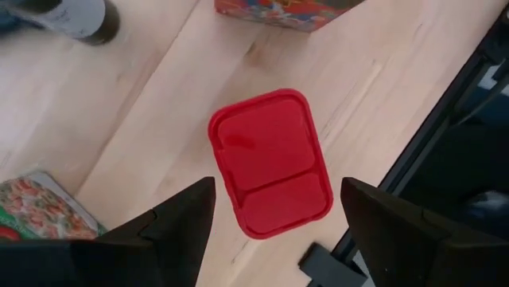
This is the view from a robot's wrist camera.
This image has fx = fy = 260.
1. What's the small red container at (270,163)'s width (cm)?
Approximately 4.7 centimeters.
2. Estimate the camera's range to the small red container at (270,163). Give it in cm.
11.9 centimeters from the camera.
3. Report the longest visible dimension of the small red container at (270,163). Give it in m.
0.067 meters end to end.
